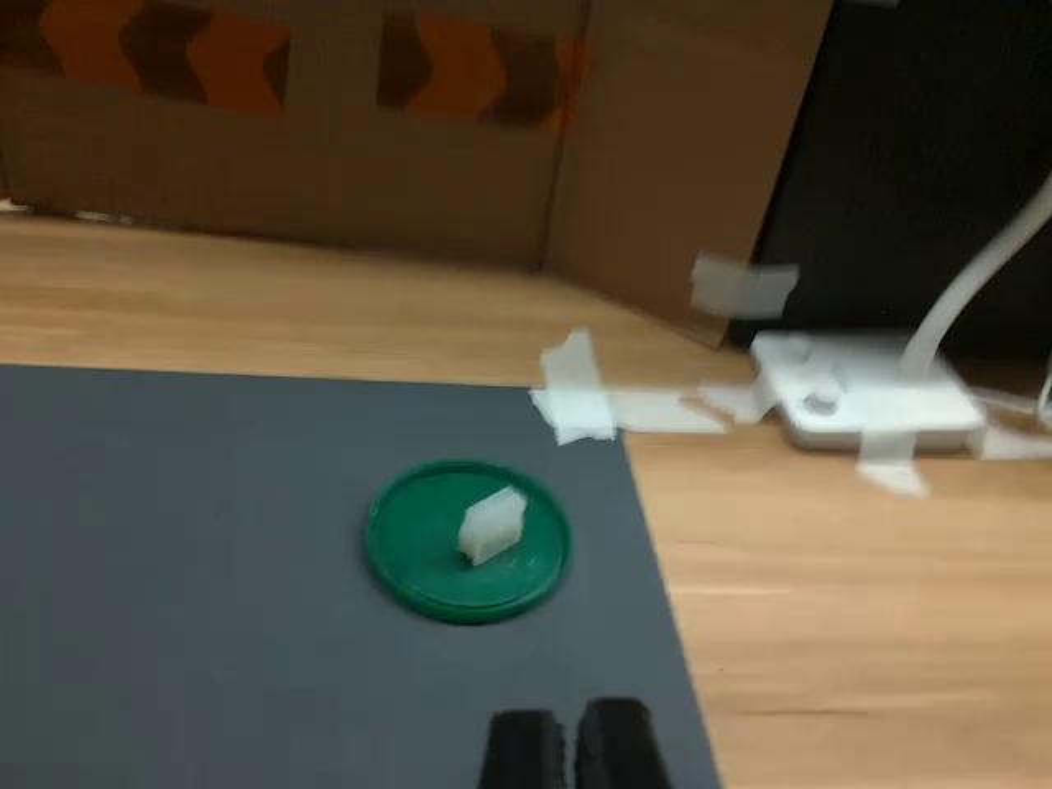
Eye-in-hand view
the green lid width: 8.6 cm.
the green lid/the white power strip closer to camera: The green lid.
